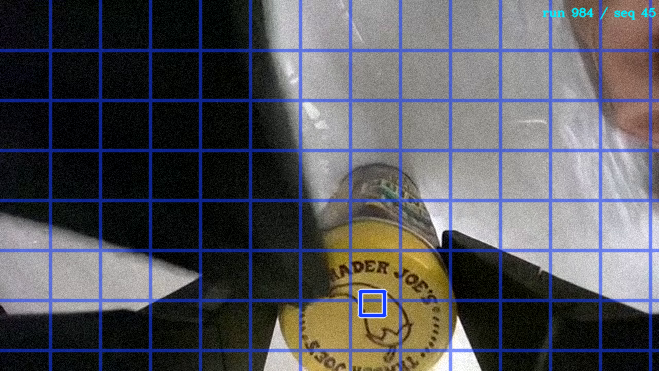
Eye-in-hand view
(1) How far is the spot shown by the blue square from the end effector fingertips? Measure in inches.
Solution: ~0.9 in
